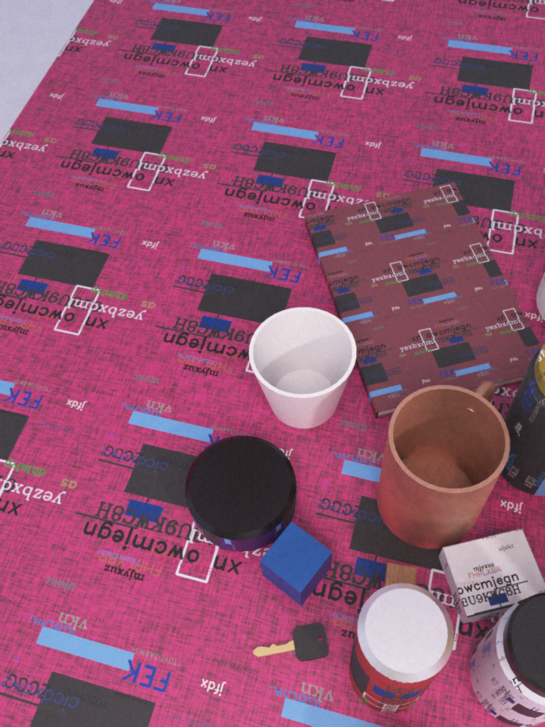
Input: i need the depth for the can at (399,647)
Answer in millimeters. Roughly is fine. Use a full sentence.
Output: The can at (399,647) has a depth from the camera of 411 mm.
Input: i need the depth for the mug at (443,456)
Answer in millimeters. Roughly is fine. Use a full sentence.
Output: The mug at (443,456) has a depth from the camera of 604 mm.
Input: i need the depth for the cup at (303,364)
Answer in millimeters. Roughly is fine. Use a full sentence.
Output: The cup at (303,364) has a depth from the camera of 653 mm.
Input: i need the depth for point (448,547)
Answer in millimeters. Roughly is fine. Use a full sentence.
Output: Point (448,547) has a depth from the camera of 550 mm.
Input: i need the depth for the cube at (296,563)
Answer in millimeters. Roughly is fine. Use a full sentence.
Output: The cube at (296,563) has a depth from the camera of 536 mm.
Input: i need the depth for point (524,516)
Answer in millimeters. Roughly is fine. Use a full sentence.
Output: Point (524,516) has a depth from the camera of 583 mm.
Input: Along the viewing direction, how far away is point (463,365)? Answer in millimeters. Roughly is fine. Use a full sentence.
Output: Point (463,365) is at a depth of 643 mm.
